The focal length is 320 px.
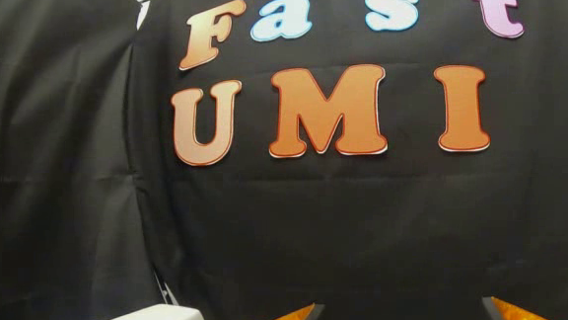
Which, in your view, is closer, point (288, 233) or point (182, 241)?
point (288, 233)

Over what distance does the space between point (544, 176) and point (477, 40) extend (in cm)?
69.8

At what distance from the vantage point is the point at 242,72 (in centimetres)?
140.8

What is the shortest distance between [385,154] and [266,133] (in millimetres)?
478

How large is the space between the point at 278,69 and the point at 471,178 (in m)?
0.92

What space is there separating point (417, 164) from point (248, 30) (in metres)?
1.08

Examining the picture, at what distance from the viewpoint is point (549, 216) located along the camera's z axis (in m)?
0.84

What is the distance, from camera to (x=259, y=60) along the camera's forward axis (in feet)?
4.54

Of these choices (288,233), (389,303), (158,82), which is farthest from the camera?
(158,82)

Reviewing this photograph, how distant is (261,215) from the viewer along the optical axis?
127.7cm

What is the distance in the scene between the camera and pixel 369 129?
1.14 m

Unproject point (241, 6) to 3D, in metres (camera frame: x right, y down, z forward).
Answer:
(-0.301, -0.901, 1.531)

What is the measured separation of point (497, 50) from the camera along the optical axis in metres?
1.03

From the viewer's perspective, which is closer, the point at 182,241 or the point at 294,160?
the point at 294,160

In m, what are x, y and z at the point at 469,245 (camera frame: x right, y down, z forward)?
(0.629, 0.348, 0.950)

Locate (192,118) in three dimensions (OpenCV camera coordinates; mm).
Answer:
(-443, -221, 1480)

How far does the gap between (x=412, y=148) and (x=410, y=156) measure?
0.03 metres

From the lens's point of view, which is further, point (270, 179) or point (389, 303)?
point (270, 179)

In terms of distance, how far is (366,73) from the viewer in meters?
1.18

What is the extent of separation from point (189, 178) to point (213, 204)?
192mm

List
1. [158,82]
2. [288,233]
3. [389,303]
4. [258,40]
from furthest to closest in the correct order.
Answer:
[158,82]
[258,40]
[288,233]
[389,303]

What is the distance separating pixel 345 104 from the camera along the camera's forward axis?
1.19 metres

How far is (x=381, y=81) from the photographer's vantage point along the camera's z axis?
1.16 metres
